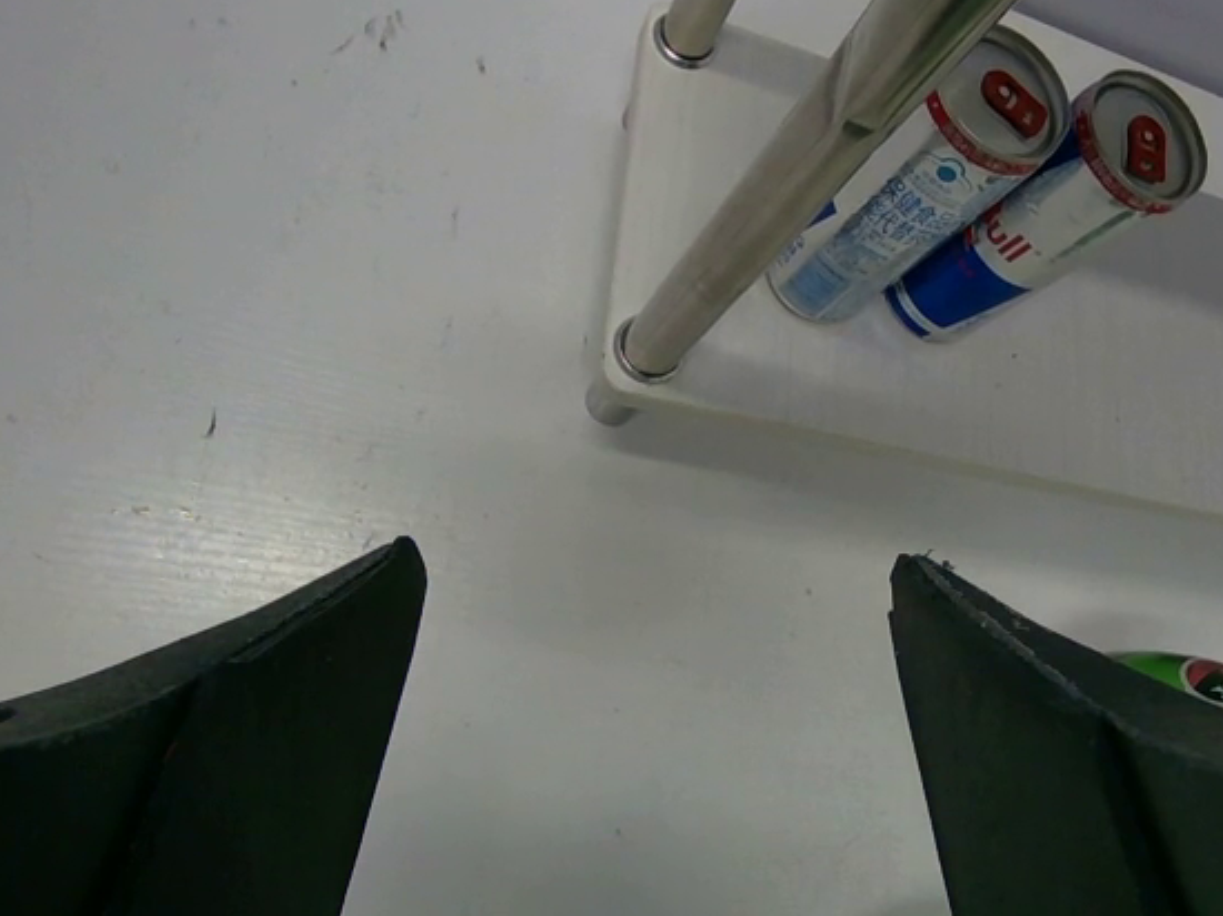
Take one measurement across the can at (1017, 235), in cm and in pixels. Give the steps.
Physical size: about 13.5 cm
Edge pixels: (905, 324), (1186, 105)
Apparent size = sqrt((1186 - 905)^2 + (324 - 105)^2) = 356 px
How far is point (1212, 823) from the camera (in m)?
0.058
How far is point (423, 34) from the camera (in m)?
0.431
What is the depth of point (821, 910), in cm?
39.4
